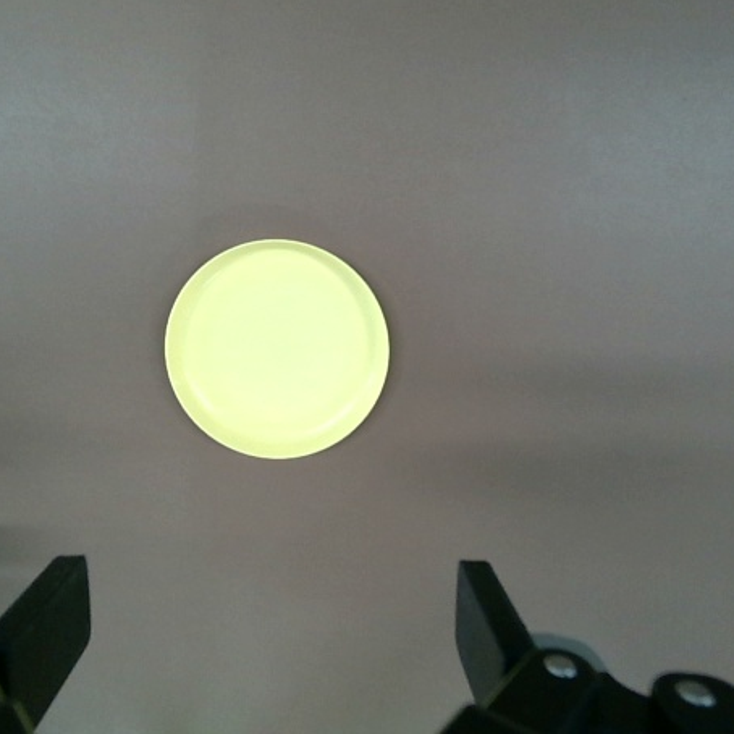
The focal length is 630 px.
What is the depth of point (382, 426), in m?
0.542
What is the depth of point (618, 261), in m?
0.512
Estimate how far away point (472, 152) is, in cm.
49.6
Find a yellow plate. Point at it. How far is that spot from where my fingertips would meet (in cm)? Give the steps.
Where the fingertips would meet: at (279, 576), depth ≈ 16.4 cm
Yellow plate: at (278, 348), depth ≈ 52.5 cm
Forward = object depth - fingertip depth = 52.5 - 16.4 = 36.1 cm
Right of the fingertips ≈ -2.4 cm
Down from the fingertips ≈ -6.0 cm
Distance = √(forward² + right² + down²) = √(36.1² + (-2.4)² + (-6.0)²) = 36.7 cm
